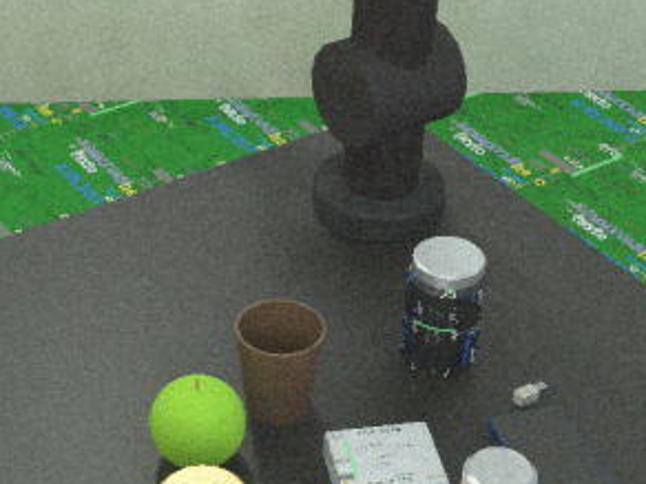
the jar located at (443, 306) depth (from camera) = 1.3 m.
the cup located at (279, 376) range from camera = 1.3 m.
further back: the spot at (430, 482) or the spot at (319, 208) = The spot at (319, 208).
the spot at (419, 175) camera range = 1.6 m.
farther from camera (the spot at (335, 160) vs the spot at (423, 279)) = The spot at (335, 160).
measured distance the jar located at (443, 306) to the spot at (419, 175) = 0.3 m.
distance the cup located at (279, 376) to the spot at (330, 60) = 0.4 m.
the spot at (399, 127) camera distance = 1.5 m.
